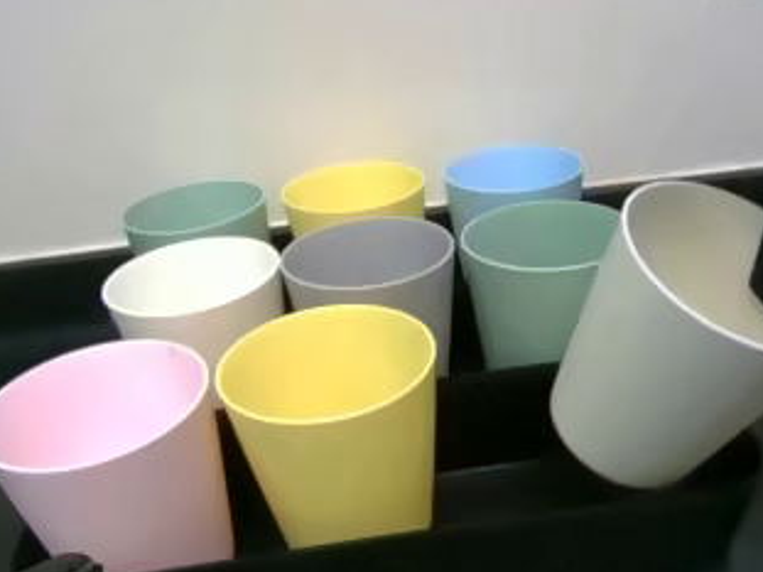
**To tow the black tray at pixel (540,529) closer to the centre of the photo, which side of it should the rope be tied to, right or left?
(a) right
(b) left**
b

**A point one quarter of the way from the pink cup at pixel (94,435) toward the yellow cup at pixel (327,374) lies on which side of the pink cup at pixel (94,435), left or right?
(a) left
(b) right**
b

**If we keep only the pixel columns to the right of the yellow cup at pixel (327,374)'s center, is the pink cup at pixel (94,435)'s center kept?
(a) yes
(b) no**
b

